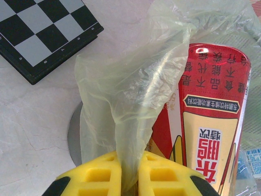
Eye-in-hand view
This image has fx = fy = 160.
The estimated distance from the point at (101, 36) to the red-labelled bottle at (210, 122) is three hundred forty-six millimetres.
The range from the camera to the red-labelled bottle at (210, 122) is ninety-nine millimetres.
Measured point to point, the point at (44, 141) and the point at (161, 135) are two hundred seventy-five millimetres apart.
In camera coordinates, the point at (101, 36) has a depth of three hundred eighty-two millimetres.
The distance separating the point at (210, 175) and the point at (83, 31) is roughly three hundred nineteen millimetres.
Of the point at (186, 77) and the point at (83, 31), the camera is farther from the point at (83, 31).
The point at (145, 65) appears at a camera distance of eighty-six millimetres.
